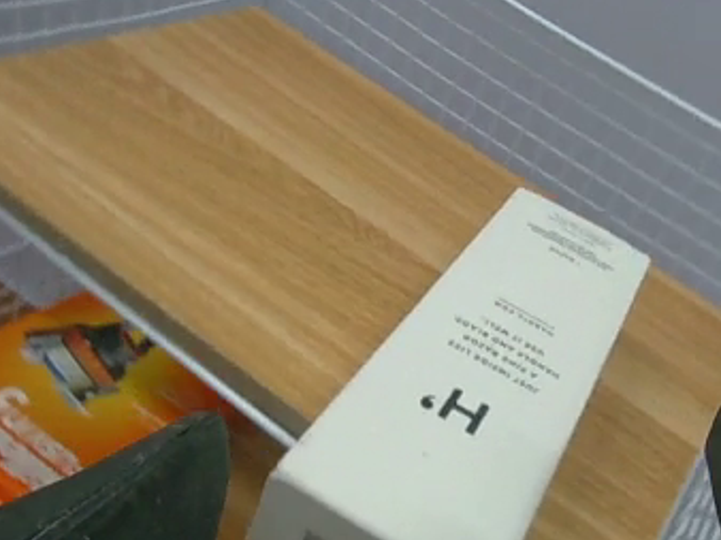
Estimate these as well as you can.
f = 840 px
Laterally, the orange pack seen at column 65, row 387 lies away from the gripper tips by 7.5 inches to the left.
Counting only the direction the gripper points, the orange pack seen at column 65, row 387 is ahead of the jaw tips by 5.7 inches.
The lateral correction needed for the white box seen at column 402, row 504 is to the left.
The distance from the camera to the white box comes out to 7.4 inches.
